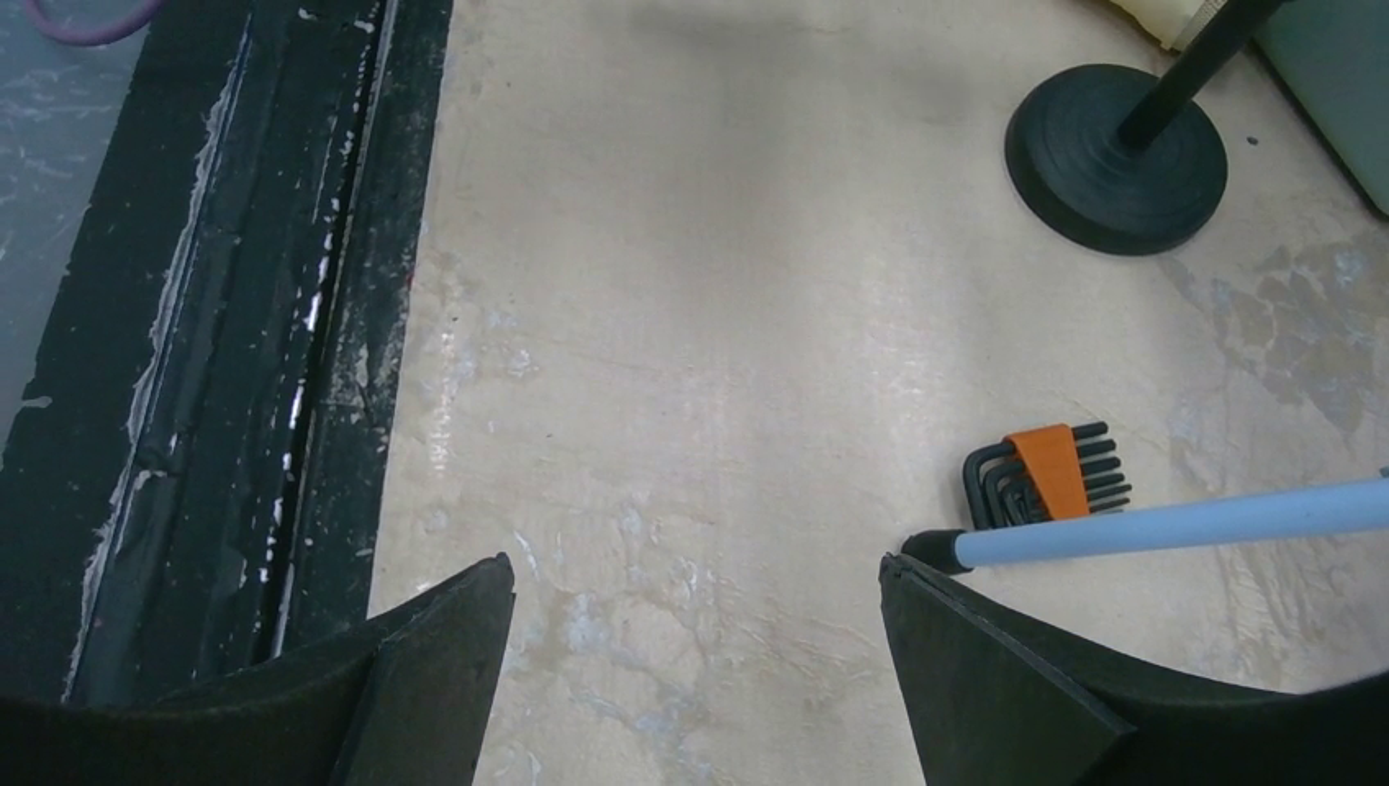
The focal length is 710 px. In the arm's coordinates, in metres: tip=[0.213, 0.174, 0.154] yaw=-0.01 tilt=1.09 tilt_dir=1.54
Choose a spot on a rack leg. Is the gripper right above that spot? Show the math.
Rack leg: pixel (1147, 524)
Spot straight below the gripper: (680, 618)
Gap right in the picture ≈ 0.143 m
Gap up in the picture ≈ 0.021 m
Picture right, in the arm's axes = (cos(yaw), sin(yaw)) = (cos(-0.01), sin(-0.01)) = (1.000, -0.010)
Picture up, in the arm's axes = (-sin(yaw), cos(yaw)) = (0.010, 1.000)
Move = gap right × picture right + gap up × picture up = 0.143 × (1.000, -0.010) + 0.021 × (0.010, 1.000) = (0.143, 0.020) m
Target = tip + move = (0.213, 0.174) + (0.143, 0.020) = (0.356, 0.194) m
Distance to move = √(0.143² + 0.020²) = 0.144 m
Lined up (within 0.02 m)? 0.144 ≥ 0.02, so no
